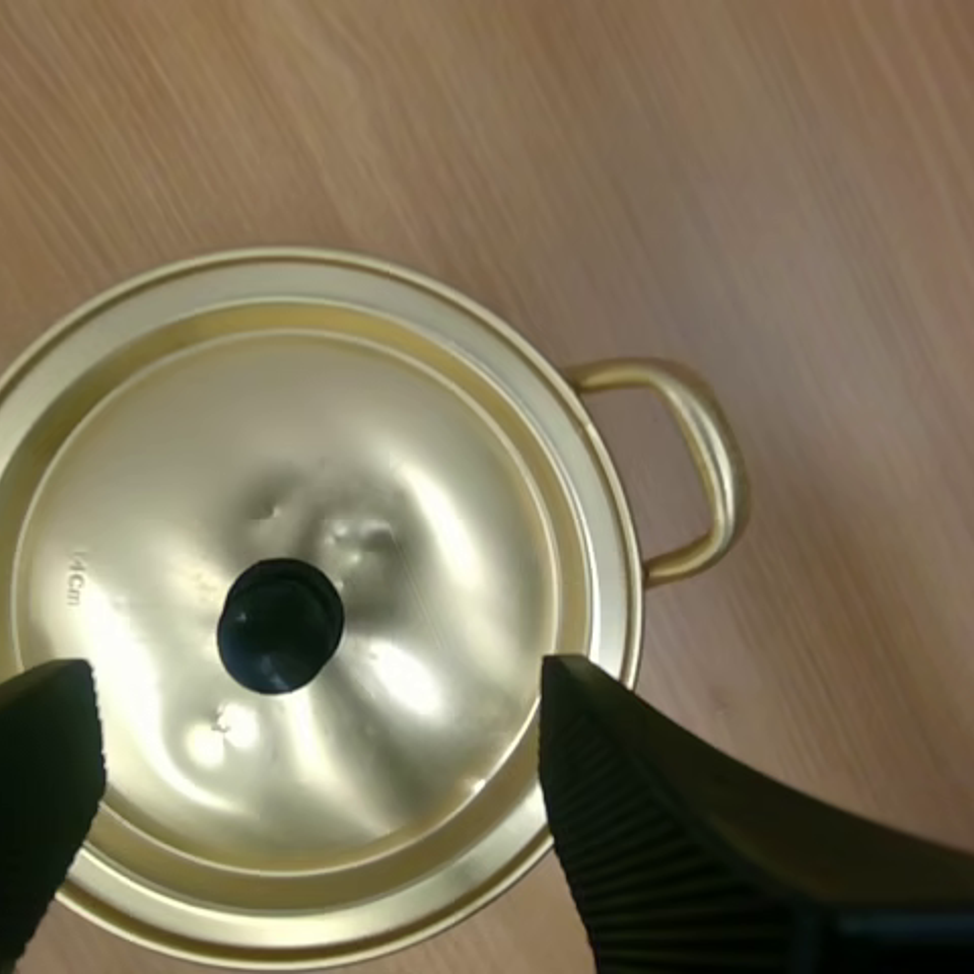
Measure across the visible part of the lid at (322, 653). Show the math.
Real span ~ 16.7 cm
Endpoints: (87, 307), (489, 897)
Apparent span = sqrt((489 - 87)**2 + (897 - 307)**2) = 714 px
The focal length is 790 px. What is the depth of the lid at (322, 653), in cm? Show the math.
Distance = focal length * real span / apparent span = 790 * 16.7 / 714 = 18.5 cm
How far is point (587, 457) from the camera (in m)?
0.187
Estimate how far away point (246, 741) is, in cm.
18.3
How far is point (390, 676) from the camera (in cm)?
18.4
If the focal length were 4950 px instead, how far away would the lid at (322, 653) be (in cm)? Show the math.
Distance = focal length * real span / apparent span = 4950 * 16.7 / 714 = 115.8 cm
